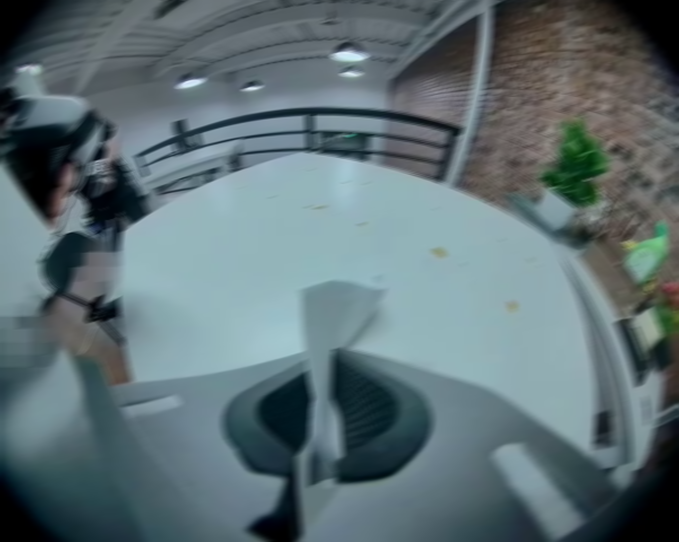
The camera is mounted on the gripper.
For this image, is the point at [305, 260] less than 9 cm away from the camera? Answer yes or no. No
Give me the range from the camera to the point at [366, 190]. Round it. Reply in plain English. I'd say 28 cm.
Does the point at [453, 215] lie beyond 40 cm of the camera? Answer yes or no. No
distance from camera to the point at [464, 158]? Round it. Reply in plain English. About 120 cm from the camera.
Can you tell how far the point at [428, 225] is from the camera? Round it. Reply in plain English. Close to 22 cm.
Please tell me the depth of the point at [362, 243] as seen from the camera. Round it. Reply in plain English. The point at [362, 243] sits about 18 cm away.
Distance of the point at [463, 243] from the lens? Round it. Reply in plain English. 19 cm, roughly.
